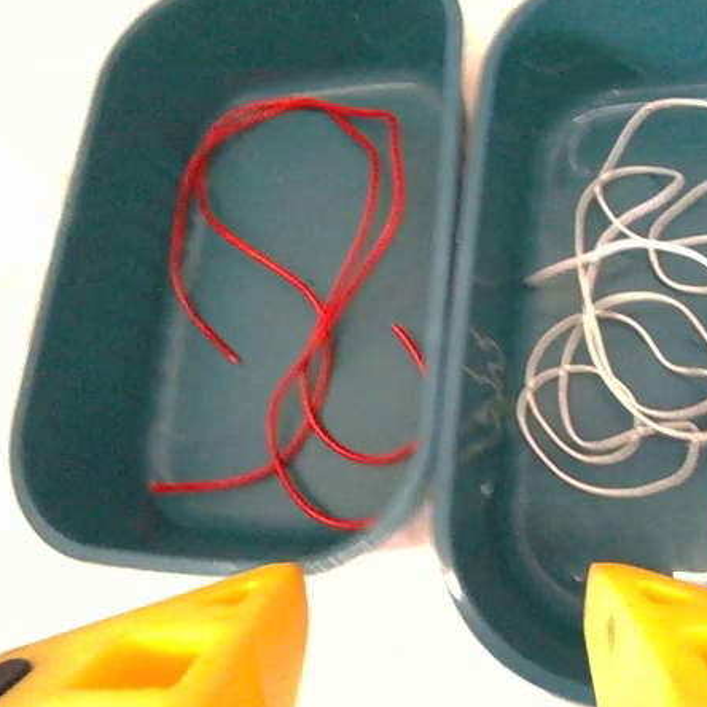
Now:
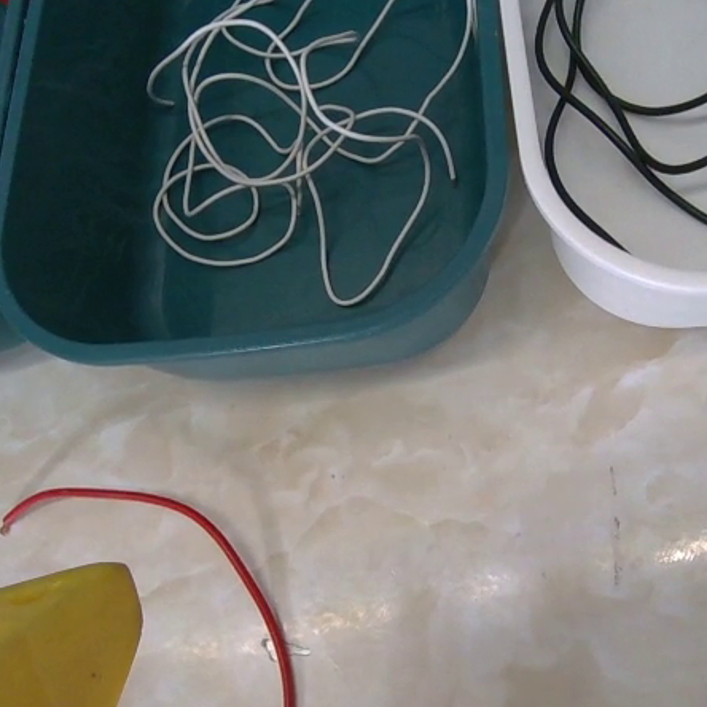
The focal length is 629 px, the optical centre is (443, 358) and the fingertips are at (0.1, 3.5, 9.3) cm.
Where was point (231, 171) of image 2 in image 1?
[624, 395]
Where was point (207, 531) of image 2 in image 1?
out of view
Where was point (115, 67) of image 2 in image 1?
[502, 250]
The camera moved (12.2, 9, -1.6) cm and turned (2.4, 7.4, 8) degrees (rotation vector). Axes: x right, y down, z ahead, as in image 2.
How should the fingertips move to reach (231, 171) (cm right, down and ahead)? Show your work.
In image 1: (624, 395)
Lens distortion: small
With the camera's turn undone = (624, 395) rotated by (-2.4, -7.4, -8) degrees = (544, 401)
Disparity in x = 544 - 231 = 313 px
Pixels from centre = 544 - 443 = 101 px
Depth = (focal length * move right - pixels from centre * move ahead) / disparity = (629 * 12.2 - 101 * (-1.6)) / 313 = (7673.8 - (-161.6)) / 313 = 7835.4 / 313 = 25.0 cm
Right of the camera = (x - centre x) * depth / focal length = (231 - 443) * 25.0 / 629 = -8.4 cm
Down from the camera = (y - centre y) * depth / focal length = (171 - 358) * 25.0 / 629 = -7.4 cm
From the fingertips = (right, down, depth) - fingertips = (-8.4, -7.4, 25.0) - (0.1, 3.5, 9.3) = (-8.5, -10.9, 15.7) cm
Between the fingers? no
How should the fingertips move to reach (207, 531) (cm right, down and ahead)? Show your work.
In image 1: out of view, so can't triangulate
Estimated depth ~ 22.2 cm
Right of the camera = (x - centre x) * depth / focal length = (207 - 443) * 22.2 / 629 = -8.3 cm
Down from the camera = (y - centre y) * depth / focal length = (531 - 358) * 22.2 / 629 = 6.1 cm
From the fingertips = (right, down, depth) - fingertips = (-8.3, 6.1, 22.2) - (0.1, 3.5, 9.3) = (-8.4, 2.6, 12.9) cm
Between the fingers? no
